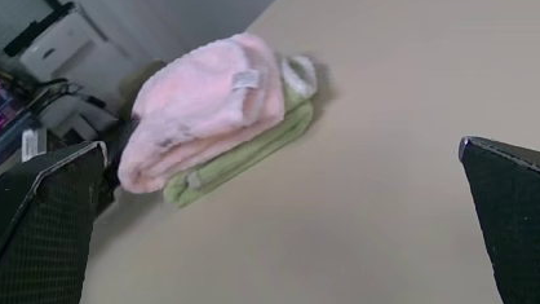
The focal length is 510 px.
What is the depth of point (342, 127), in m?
0.426
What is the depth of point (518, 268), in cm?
8.2
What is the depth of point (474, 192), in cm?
9.7
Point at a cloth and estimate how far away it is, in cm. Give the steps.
Position in the image: (218, 95)
Opposite edges: (125, 148), (277, 64)
Size in pixels = sqrt((277 - 125)^2 + (148 - 64)^2) = 174 px
Real size: about 16.1 cm
Depth = focal length * real size / size in pixels = 510 * 16.1 / 174 = 47.2 cm
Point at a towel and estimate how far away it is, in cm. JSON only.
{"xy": [186, 188], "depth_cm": 49.1}
